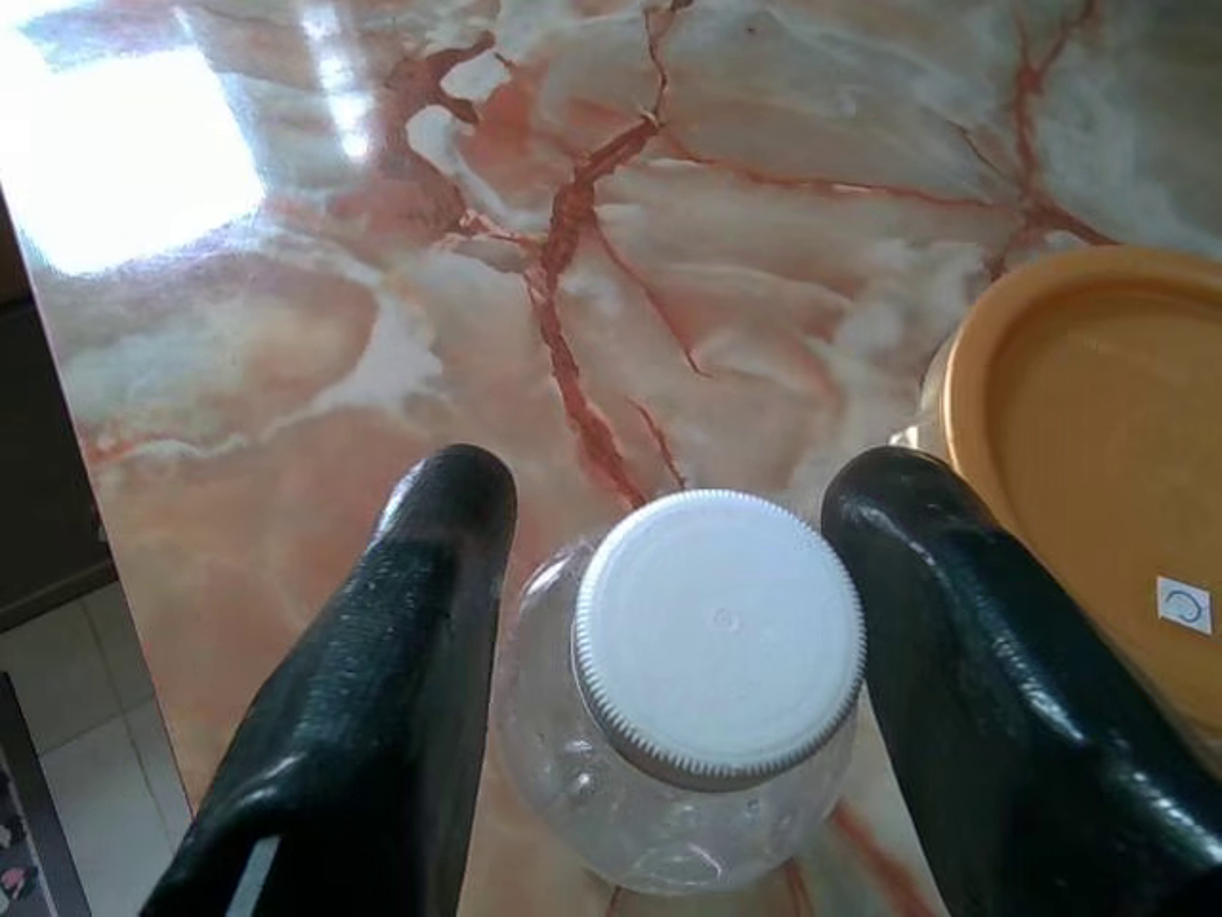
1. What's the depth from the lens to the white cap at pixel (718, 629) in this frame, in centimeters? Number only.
7.7
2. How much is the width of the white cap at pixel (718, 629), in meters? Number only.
0.029
